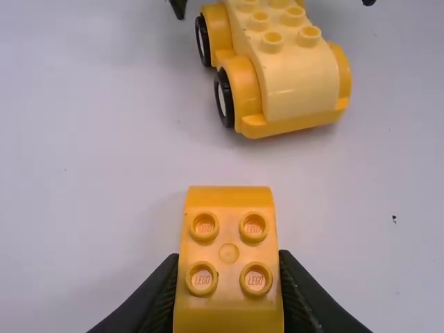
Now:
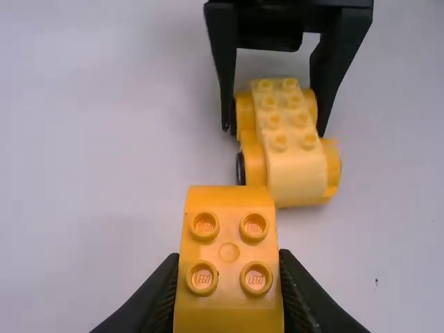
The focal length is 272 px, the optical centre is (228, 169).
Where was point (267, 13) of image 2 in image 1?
out of view
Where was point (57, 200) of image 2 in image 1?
out of view
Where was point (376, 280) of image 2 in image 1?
[393, 217]
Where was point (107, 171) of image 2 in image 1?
[45, 113]
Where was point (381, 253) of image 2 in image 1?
[400, 186]
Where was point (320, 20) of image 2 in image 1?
out of view
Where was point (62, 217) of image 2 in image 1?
out of view
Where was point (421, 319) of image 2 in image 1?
out of view
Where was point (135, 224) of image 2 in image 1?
[79, 171]
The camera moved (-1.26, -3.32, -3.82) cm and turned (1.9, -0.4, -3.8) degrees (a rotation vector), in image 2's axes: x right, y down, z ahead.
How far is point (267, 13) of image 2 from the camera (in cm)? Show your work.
In image 1: out of view, so can't triangulate
Estimated depth ≈ 17.7 cm
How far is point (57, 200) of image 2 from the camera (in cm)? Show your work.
In image 1: out of view, so can't triangulate
Estimated depth ≈ 17.1 cm
